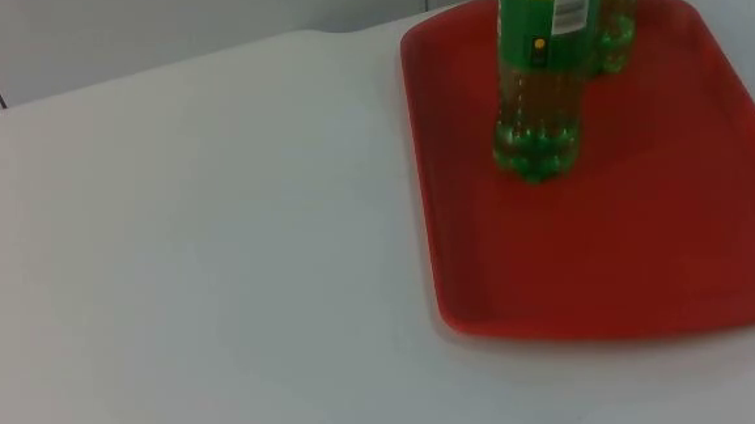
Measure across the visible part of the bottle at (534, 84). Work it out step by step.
Physical size ≈ 5.4 cm
Edges: (499, 84), (582, 86)
Size in pixels = √((582 − 499)² + (86 − 84)²) = 83 px
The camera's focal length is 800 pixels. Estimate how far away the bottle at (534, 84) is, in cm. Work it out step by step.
Depth = focal length × physical size ÷ size in pixels = 800 × 5.4 ÷ 83 = 52.0 cm
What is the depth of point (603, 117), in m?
0.626
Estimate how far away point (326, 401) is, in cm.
47.4
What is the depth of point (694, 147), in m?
0.595
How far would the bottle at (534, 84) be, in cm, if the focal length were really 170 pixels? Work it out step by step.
Depth = focal length × physical size ÷ size in pixels = 170 × 5.4 ÷ 83 = 11.1 cm
